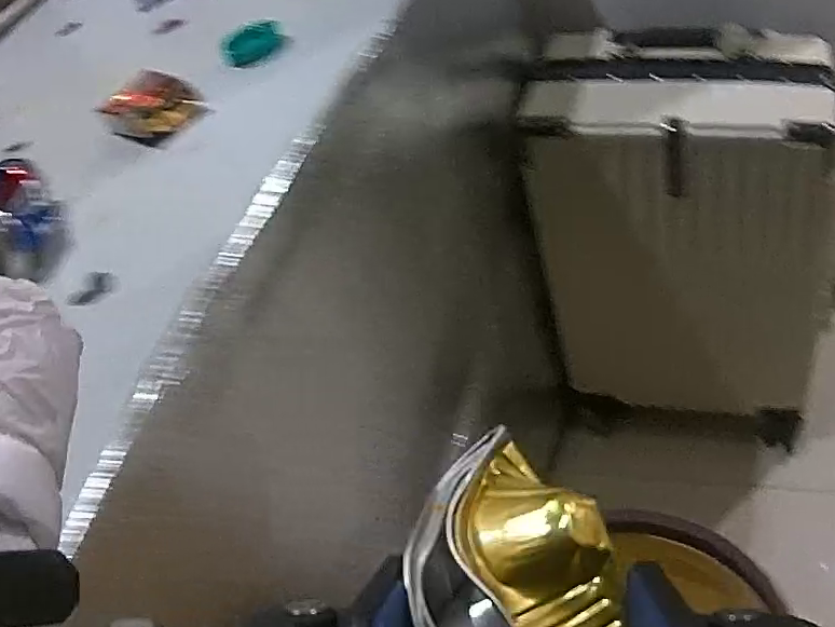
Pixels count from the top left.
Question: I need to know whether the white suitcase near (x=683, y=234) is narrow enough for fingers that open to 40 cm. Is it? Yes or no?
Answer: yes

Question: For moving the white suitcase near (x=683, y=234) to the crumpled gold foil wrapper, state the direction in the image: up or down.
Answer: down

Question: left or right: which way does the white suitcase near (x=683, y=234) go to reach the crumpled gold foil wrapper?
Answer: left

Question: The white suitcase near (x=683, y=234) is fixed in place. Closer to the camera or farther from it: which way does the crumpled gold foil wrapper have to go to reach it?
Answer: farther

